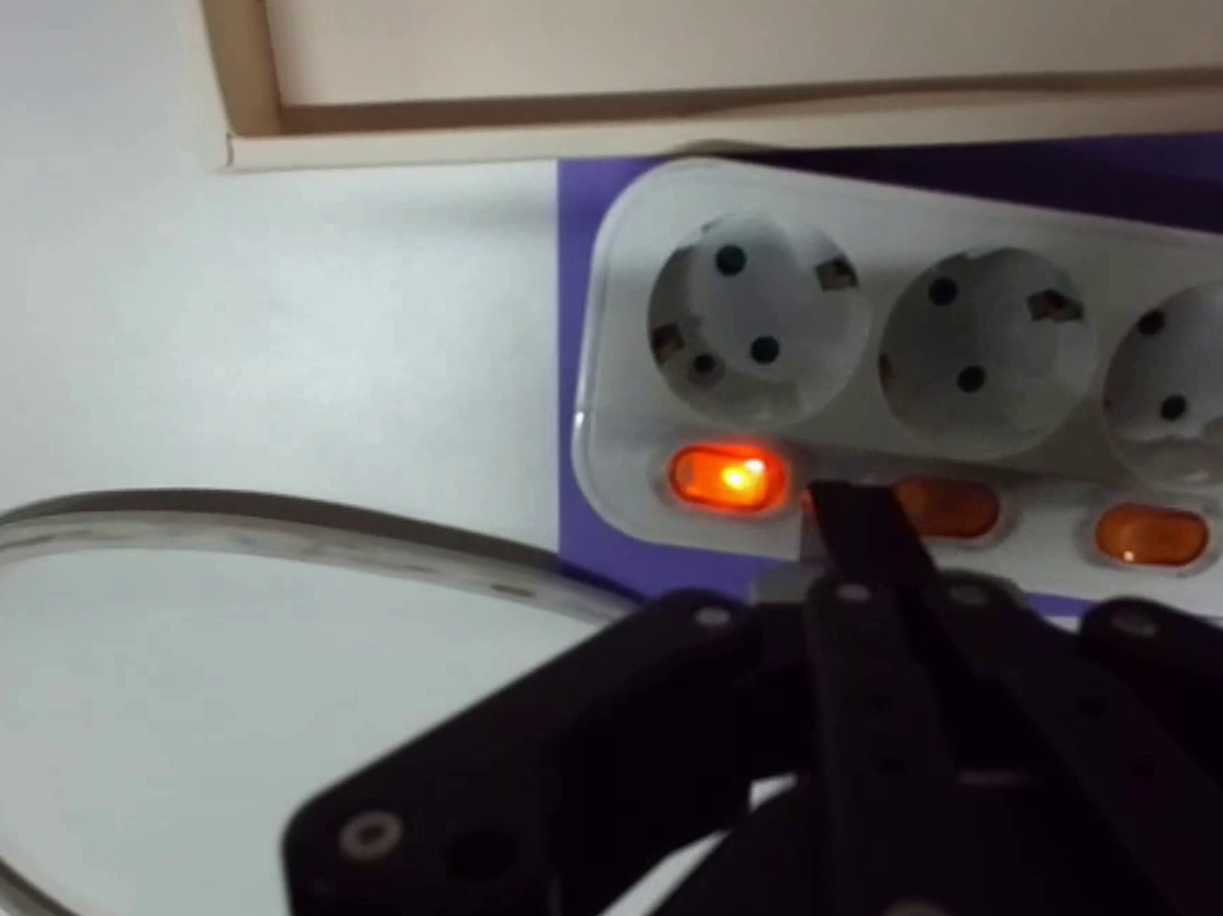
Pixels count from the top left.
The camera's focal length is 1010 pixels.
hey, quick one: which side does the wooden tray at (405, 149) need to scoot toward to be centred horizontally in the picture?

right

Which way must the power strip move to reach the glowing end switch, left or right?

left

Considering only the image's vertical axis, to reach the wooden tray at (405, 149), which way does the glowing end switch need to move?

up

On the screen, to get to the wooden tray at (405, 149), which vertical direction does the power strip need to take?

up

If the gripper fingers can only open to 35 mm, is the glowing end switch too wide to fit between them? True or false?

False.

